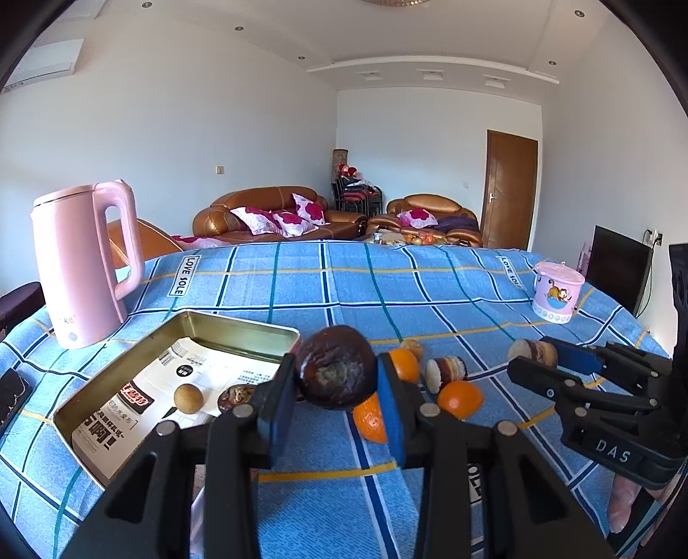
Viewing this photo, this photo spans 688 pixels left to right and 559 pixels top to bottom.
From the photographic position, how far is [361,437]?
0.584 ft

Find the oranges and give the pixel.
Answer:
(459, 398)

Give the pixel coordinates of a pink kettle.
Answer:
[84, 267]

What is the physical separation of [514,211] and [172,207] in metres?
4.583

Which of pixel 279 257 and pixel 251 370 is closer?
pixel 251 370

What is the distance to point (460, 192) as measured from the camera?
3605mm

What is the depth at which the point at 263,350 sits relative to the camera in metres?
0.257

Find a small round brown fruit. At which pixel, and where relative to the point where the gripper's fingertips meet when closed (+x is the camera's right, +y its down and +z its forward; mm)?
(188, 399), offset (-119, 50, 45)

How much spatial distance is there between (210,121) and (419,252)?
107.53 inches

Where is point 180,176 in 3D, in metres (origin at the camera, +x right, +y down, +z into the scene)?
(-1.470, -1.103, 1.979)

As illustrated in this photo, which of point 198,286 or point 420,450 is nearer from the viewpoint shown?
point 420,450

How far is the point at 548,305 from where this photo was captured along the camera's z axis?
1.119ft

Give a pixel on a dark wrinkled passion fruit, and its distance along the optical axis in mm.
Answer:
(336, 368), 104 mm

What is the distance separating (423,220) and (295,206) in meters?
1.625

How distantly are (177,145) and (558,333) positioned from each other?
9.159ft

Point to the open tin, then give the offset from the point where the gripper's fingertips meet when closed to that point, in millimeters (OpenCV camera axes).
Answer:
(241, 329), offset (-95, 0, 119)

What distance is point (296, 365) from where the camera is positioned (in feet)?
0.350

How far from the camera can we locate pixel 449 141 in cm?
338.5

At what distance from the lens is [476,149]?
3253mm

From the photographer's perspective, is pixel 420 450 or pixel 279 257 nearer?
pixel 420 450

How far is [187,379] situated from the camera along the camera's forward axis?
8.68 inches

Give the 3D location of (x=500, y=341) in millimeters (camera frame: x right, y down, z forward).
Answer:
(212, 61, 290)
